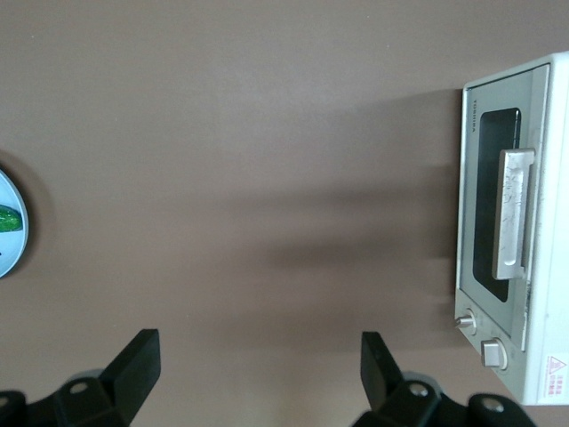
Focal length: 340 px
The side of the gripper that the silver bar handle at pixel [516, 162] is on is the right.
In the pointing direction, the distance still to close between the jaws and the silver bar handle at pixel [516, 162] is 18.7 cm.
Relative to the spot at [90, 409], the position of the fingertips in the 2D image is higher.
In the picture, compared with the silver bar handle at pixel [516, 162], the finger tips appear lower.
